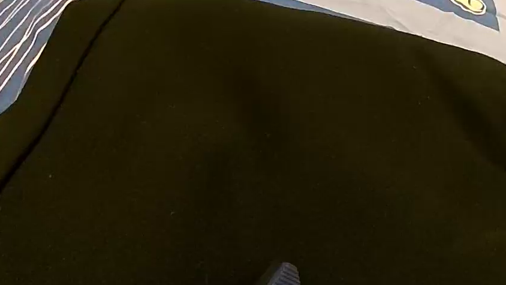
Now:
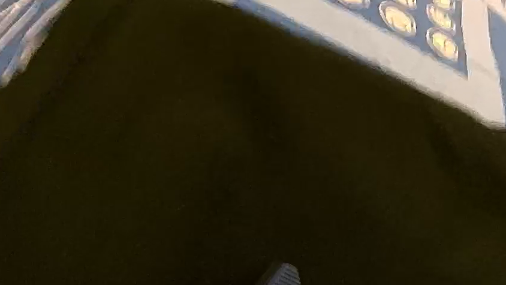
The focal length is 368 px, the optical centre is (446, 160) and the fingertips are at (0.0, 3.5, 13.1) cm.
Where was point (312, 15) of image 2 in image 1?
out of view
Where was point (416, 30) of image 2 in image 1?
out of view
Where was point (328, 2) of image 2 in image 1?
out of view
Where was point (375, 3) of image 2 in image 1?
out of view
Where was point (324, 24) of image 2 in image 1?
out of view
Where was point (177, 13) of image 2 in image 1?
[167, 14]
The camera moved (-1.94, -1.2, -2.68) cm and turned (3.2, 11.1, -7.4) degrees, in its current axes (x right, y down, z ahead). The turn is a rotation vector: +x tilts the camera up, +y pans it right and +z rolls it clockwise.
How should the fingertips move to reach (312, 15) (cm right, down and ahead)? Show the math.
In image 1: out of view, so can't triangulate
Estimated depth ≈ 22.5 cm
Right of the camera ≈ -9.1 cm
Down from the camera ≈ -9.9 cm
Offset = (right, down, depth) - fingertips = (-9.1, -9.9, 22.5) - (0.0, 3.5, 13.1) = (-9.1, -13.4, 9.4) cm
Is that point where the fingertips would close? no
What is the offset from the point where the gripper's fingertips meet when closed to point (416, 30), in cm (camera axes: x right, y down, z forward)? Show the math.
In image 1: out of view, so can't triangulate
Estimated depth ≈ 30.2 cm
Right of the camera ≈ -2.5 cm
Down from the camera ≈ -11.2 cm
Offset = (right, down, depth) - fingertips = (-2.5, -11.2, 30.2) - (0.0, 3.5, 13.1) = (-2.5, -14.7, 17.1) cm
Is that point where the fingertips would close? no
